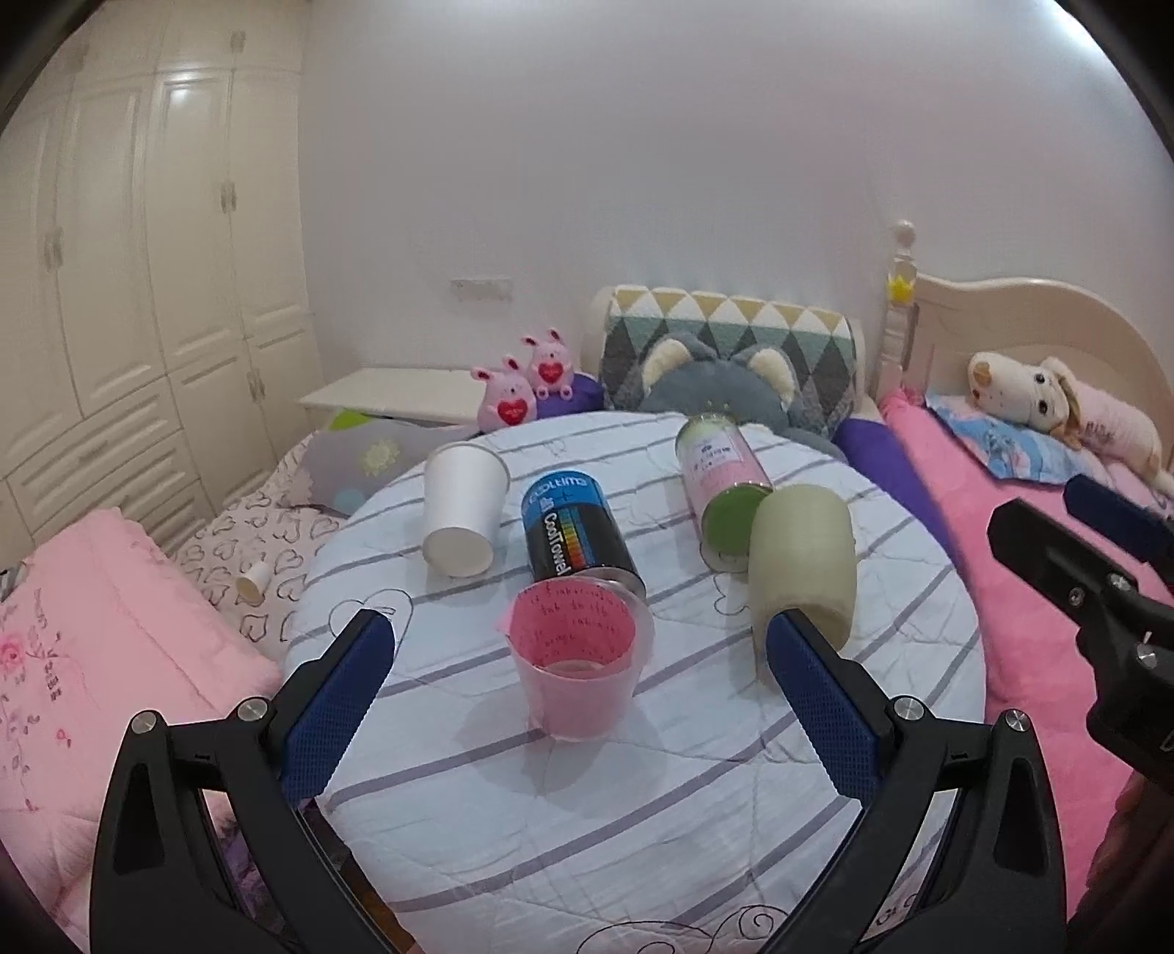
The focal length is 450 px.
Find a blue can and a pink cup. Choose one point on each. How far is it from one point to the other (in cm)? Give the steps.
Blue can: pixel (577, 529), depth ≈ 27.3 cm
Pink cup: pixel (580, 661), depth ≈ 25.2 cm
Gap across the image ≈ 7.7 cm
Depth gap = 27.3 - 25.2 = 2.1 cm
Total distance = √(gap across the image² + depth gap²) = √(7.7² + 2.1²) = 8.0 cm
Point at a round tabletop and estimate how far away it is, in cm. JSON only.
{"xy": [661, 823], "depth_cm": 16.4}
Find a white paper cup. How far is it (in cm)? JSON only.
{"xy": [463, 518], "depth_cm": 30.1}
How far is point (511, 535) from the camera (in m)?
0.364
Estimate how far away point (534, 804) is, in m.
0.175
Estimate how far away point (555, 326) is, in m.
1.399
